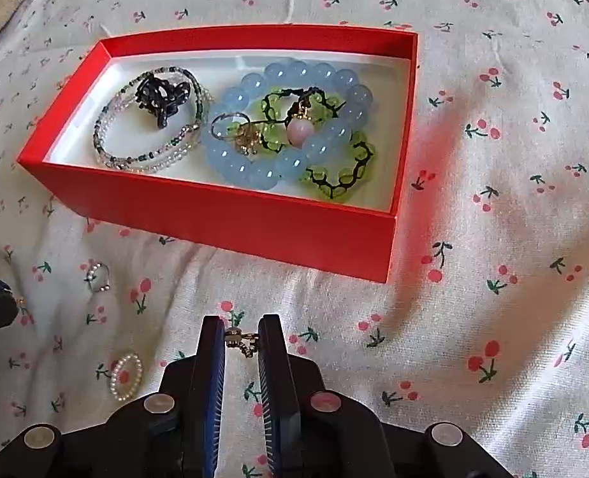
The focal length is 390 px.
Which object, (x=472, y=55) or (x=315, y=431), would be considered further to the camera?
(x=472, y=55)

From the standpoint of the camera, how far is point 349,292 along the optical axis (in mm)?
162

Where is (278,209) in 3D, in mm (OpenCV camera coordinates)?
(-5, -9, 127)

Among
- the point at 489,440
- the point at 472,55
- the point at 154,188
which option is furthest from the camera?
the point at 472,55

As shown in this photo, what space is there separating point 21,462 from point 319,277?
5.24 inches

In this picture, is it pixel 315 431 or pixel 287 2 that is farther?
pixel 287 2

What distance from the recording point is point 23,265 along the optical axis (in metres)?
0.195

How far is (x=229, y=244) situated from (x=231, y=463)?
0.312 ft

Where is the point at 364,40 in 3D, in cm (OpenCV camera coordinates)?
(3.3, -8.6, 15.5)

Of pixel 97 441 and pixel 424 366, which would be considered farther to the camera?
pixel 424 366

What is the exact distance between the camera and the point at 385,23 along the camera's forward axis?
0.215m

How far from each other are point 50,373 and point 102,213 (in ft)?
0.301

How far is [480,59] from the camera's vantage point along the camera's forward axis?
0.193m

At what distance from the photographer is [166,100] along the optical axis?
0.165 m

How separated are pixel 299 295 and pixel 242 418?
0.058 metres

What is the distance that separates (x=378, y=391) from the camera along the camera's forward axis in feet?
0.466

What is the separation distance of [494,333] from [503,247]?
37 mm

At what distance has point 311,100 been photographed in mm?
156

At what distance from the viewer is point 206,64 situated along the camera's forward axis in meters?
0.183

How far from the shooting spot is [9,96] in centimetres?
28.9

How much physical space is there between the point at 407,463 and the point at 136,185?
129mm

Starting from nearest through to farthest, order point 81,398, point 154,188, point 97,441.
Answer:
1. point 97,441
2. point 154,188
3. point 81,398

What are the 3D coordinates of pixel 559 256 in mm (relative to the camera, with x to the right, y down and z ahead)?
(112, 8, 138)
